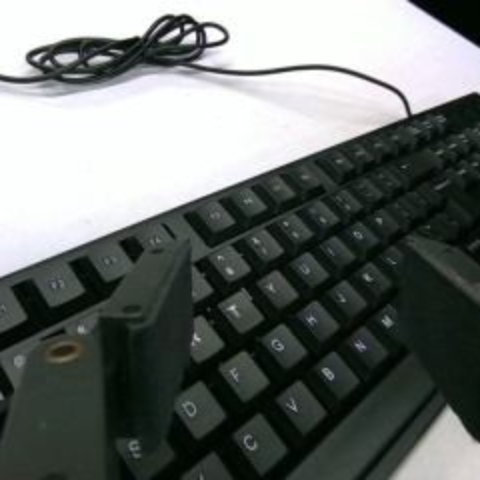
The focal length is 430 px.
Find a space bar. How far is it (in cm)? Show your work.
Pixel: (355, 445)
Opposite edges: (349, 416), (385, 452)
Apparent size = √((385 - 349)² + (452 - 416)²) = 51 px
Real size ≈ 1.6 cm
Depth = focal length · real size / apparent size = 430 · 1.6 / 51 = 13.5 cm
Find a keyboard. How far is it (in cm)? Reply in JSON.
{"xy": [311, 403], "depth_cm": 14.3}
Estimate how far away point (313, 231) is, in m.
0.20
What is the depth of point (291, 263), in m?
0.18
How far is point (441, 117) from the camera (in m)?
0.30
